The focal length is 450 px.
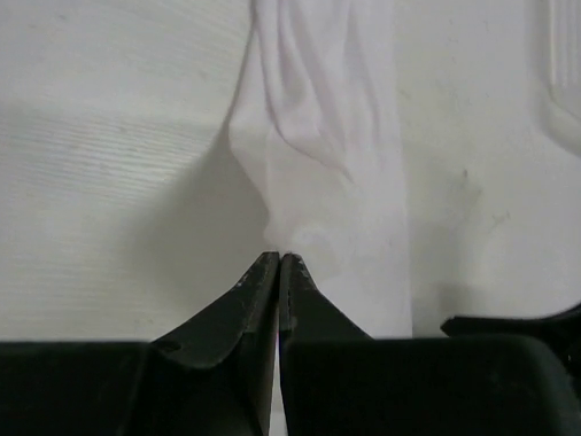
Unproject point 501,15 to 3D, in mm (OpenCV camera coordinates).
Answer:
(253, -243, 528)

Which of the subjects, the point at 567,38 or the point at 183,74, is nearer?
the point at 183,74

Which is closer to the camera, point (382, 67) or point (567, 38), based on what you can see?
point (382, 67)

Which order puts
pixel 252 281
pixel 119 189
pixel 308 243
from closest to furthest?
pixel 252 281
pixel 119 189
pixel 308 243

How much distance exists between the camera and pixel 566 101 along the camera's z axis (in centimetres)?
60.9

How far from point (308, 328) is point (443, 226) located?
1.244 ft

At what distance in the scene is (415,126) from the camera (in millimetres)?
411

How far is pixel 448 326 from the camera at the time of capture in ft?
1.228

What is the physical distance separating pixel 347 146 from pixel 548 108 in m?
0.402

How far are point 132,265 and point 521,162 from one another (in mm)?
484

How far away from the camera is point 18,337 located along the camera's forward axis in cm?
21.2

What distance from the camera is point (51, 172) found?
22.4 centimetres

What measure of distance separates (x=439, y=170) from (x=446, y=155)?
0.020 meters

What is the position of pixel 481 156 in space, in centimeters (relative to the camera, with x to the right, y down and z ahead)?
(20.8, -6.7, 48.4)

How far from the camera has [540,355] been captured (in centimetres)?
3.3

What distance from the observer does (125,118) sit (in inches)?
9.75

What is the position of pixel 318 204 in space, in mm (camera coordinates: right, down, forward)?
(21, -10, 333)

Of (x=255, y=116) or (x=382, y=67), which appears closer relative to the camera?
(x=255, y=116)

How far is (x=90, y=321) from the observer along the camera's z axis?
0.763 feet

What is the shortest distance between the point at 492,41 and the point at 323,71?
11.17 inches

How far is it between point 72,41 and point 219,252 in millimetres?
142

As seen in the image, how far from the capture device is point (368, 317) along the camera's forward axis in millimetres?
361

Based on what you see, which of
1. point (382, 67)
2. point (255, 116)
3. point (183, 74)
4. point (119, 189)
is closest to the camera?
point (119, 189)
